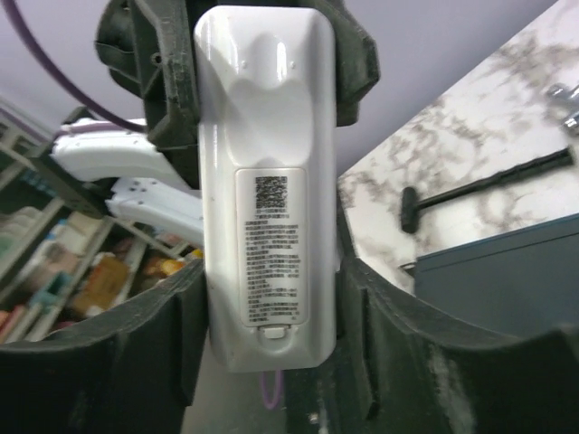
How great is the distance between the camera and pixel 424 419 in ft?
0.210

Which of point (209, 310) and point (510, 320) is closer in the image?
point (209, 310)

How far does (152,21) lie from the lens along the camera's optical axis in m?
0.127

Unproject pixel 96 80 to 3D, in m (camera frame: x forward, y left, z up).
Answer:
(0.616, 0.343, 0.244)

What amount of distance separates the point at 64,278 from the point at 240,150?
256.0 cm

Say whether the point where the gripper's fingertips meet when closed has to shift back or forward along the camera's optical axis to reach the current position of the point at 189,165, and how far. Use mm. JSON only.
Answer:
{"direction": "forward", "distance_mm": 165}

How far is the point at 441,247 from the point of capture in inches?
17.03

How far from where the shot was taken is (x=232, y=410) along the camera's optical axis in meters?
0.530

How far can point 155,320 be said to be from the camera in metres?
0.084

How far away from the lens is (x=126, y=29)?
0.764ft

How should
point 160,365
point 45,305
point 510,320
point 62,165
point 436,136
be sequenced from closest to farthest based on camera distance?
point 160,365
point 510,320
point 62,165
point 436,136
point 45,305

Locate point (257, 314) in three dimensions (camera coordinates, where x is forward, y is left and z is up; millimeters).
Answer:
(124, 12, -33)

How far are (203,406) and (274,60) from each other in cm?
61.7

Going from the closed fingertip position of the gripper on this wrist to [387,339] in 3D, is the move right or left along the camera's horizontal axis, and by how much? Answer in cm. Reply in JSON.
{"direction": "right", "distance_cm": 2.7}

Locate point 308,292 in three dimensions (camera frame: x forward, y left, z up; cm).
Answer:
(12.5, -0.6, -2.6)

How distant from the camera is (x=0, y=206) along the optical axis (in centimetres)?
228.4

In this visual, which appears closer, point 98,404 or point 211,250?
point 98,404

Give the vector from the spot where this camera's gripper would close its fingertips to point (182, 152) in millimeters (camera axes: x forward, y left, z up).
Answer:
(150, 87, 76)

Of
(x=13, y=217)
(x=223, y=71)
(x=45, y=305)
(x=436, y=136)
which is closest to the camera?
(x=223, y=71)

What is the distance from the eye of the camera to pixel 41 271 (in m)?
2.190

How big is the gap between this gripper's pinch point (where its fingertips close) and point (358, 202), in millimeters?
483

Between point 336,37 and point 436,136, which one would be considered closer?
point 336,37

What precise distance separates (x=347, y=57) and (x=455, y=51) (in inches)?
24.15

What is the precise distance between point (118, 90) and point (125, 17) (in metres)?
0.449

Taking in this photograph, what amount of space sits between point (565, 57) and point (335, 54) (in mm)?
504

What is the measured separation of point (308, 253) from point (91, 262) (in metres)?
2.666

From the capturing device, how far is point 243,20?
115 mm
